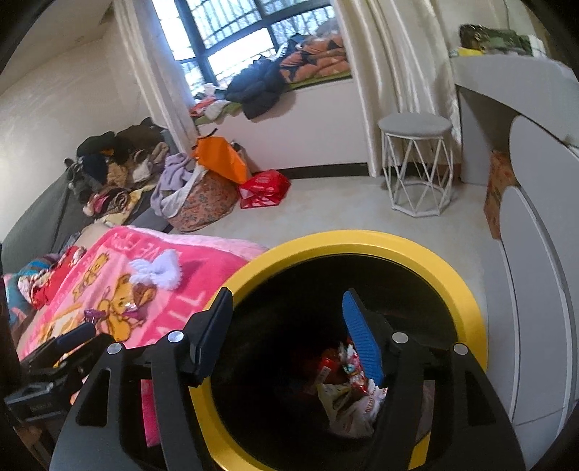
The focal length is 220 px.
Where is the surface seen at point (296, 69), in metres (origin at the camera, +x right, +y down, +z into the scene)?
(0.049, -0.981, 1.022)

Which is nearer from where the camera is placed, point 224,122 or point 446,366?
point 446,366

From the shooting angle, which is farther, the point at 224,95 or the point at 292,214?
the point at 224,95

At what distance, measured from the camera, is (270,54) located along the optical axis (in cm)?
154.9

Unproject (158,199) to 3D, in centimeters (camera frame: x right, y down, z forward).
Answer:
(-91.5, -27.1, 135.8)

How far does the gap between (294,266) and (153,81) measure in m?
1.924

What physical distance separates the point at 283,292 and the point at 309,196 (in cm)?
117.8

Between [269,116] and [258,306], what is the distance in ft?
4.606

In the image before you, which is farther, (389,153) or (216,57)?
(216,57)

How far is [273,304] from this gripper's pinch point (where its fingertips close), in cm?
14.4

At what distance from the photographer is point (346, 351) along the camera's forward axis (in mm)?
326

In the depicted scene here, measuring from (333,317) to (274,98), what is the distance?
1.300 meters

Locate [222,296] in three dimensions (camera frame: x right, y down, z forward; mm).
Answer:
(-32, 29, 103)

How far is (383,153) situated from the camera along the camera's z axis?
94.4 cm

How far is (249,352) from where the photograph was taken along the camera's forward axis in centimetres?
24.1

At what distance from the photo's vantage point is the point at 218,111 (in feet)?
4.684

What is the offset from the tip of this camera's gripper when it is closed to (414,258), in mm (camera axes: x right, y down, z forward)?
(123, -16, 62)

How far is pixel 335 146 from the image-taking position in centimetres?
131.0

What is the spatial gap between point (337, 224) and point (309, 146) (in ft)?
2.022

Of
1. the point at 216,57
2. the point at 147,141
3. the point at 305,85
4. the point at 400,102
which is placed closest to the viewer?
the point at 400,102

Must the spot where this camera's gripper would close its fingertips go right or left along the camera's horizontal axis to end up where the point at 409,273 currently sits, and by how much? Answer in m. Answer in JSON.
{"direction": "right", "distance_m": 0.122}

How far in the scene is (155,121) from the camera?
147.7 cm

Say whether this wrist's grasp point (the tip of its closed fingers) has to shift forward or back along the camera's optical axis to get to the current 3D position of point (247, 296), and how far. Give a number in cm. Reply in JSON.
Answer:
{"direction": "forward", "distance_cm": 11.5}

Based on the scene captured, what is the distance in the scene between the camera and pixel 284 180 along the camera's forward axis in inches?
60.33

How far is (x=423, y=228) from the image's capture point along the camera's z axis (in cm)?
87.1

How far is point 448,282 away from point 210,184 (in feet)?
4.800

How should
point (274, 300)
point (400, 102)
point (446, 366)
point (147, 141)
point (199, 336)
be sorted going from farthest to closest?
point (147, 141) > point (400, 102) > point (274, 300) > point (199, 336) > point (446, 366)
